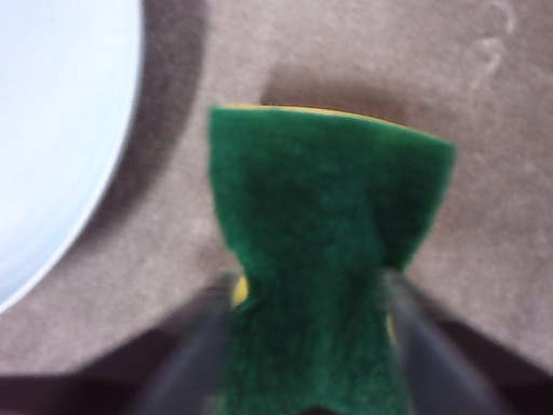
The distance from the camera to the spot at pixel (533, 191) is 15 centimetres.
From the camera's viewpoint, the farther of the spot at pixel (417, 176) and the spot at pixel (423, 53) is the spot at pixel (423, 53).
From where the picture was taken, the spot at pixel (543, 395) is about 6 centimetres away.
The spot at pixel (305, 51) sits 16 centimetres from the camera.
